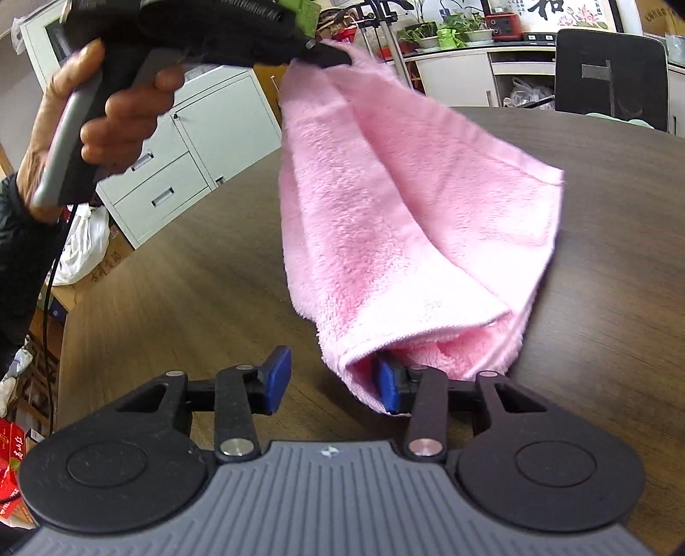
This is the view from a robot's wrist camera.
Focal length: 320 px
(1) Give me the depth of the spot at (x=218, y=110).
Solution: 114.3cm
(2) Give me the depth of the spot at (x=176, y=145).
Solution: 109.7cm
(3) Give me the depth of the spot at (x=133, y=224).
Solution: 109.8cm
